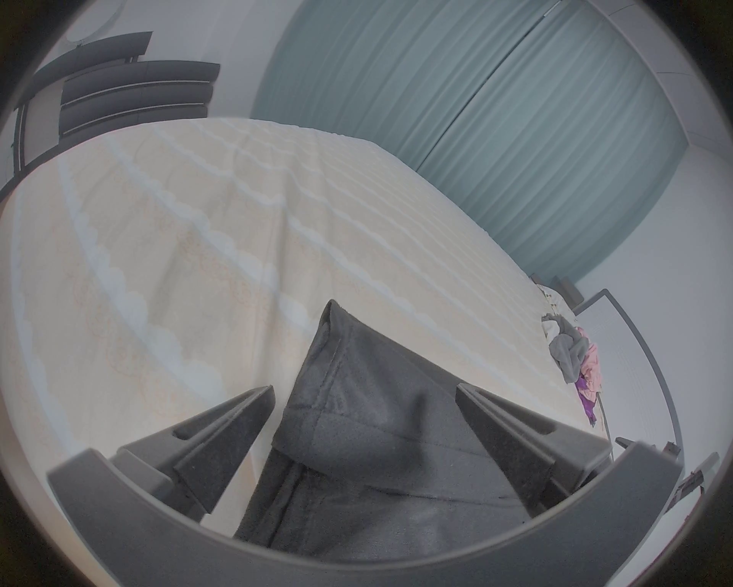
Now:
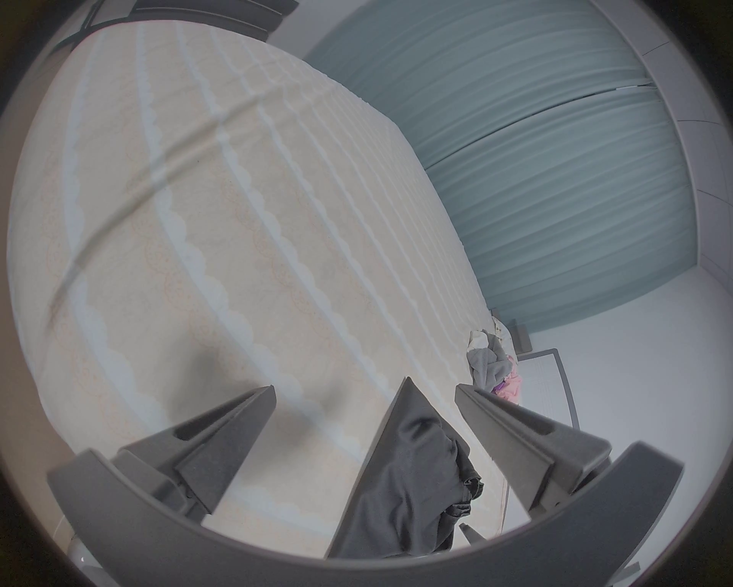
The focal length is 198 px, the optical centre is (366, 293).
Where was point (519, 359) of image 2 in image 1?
[578, 316]
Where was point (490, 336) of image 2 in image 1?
[558, 319]
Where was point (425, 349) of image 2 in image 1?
[534, 382]
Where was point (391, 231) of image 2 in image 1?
[466, 284]
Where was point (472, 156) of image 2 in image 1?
[456, 139]
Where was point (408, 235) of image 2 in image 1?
[472, 272]
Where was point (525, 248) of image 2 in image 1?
[540, 205]
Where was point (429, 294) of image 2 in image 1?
[512, 322]
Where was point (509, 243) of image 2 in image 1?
[524, 207]
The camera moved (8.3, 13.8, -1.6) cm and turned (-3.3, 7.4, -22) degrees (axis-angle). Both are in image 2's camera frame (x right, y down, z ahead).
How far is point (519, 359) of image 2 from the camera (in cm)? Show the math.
In image 1: (578, 316)
Lens distortion: too large to triangulate
Depth by eye ≈ 132.9 cm
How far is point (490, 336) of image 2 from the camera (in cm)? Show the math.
In image 1: (558, 319)
Lens distortion: too large to triangulate
Depth by eye ≈ 62.6 cm
